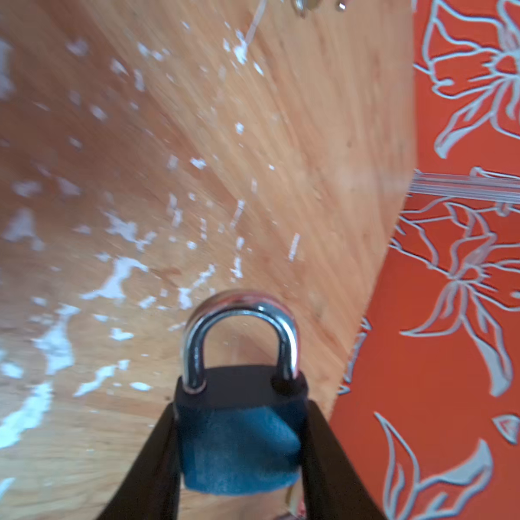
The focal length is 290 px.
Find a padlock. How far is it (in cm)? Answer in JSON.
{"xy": [238, 407], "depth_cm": 7.8}
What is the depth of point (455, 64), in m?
0.50
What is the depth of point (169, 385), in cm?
20.6
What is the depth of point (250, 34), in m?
0.20
